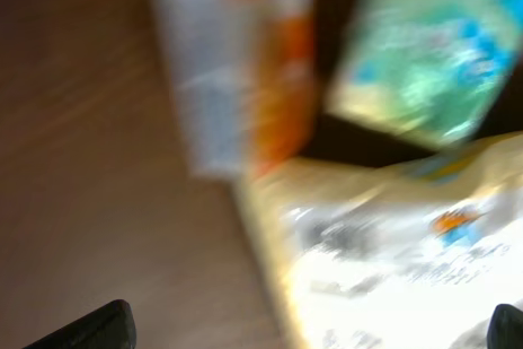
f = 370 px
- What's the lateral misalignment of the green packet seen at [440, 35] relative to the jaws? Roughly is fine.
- Close to 0.04 metres right.
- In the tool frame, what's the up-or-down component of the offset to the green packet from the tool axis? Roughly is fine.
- Roughly 0.07 metres up.
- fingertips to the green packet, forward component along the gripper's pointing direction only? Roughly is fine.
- 0.06 metres along the approach axis.
